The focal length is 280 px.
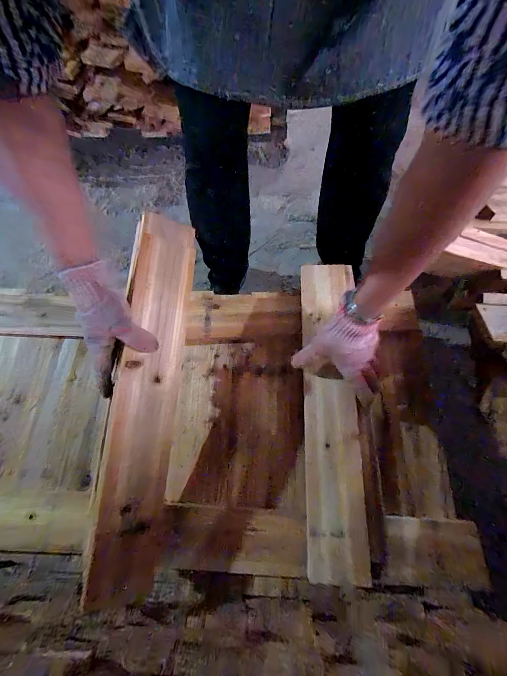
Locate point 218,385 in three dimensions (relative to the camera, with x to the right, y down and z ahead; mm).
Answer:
(-66, 88, 534)

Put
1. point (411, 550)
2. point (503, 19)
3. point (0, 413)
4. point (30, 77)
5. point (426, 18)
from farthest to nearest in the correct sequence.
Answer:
1. point (0, 413)
2. point (411, 550)
3. point (426, 18)
4. point (30, 77)
5. point (503, 19)

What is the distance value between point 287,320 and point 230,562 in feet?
1.353

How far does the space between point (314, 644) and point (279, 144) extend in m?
1.237

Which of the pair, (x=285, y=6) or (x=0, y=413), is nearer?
(x=285, y=6)

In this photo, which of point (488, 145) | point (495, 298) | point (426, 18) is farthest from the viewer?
point (495, 298)

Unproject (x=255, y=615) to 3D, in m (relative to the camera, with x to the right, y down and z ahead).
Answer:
(0.002, 0.380, 0.391)

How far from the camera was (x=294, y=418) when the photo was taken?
0.514 meters

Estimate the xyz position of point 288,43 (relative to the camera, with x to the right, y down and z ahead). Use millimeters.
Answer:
(47, -399, 382)

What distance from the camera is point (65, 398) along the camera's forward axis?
534mm

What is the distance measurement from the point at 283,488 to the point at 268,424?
104 millimetres

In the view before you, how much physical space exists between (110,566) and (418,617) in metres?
0.419

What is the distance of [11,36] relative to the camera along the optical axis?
218 mm

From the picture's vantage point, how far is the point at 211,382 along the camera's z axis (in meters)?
0.537

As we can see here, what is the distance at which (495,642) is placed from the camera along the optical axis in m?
0.367

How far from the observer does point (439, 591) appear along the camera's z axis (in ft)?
1.322

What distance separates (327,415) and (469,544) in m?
0.279

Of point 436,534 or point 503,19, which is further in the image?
point 436,534

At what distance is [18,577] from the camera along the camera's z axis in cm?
41.8

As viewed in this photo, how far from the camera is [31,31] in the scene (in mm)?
228

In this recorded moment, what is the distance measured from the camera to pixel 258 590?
0.410 metres

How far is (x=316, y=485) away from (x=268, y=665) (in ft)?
0.704

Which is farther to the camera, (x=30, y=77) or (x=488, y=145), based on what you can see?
(x=30, y=77)
